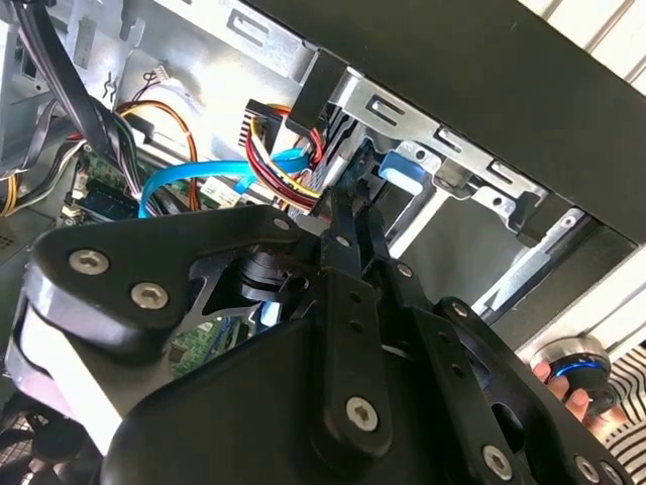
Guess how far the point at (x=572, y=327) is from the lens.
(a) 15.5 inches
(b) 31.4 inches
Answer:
a
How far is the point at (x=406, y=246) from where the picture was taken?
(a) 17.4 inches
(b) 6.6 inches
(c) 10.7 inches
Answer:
b
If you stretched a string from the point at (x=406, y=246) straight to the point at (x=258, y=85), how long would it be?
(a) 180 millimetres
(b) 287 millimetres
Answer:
a
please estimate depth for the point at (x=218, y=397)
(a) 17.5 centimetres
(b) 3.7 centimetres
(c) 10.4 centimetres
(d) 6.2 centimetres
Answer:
d
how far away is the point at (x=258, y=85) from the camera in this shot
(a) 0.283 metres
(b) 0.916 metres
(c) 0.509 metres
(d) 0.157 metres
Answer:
a
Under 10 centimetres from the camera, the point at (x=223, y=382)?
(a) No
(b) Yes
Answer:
b
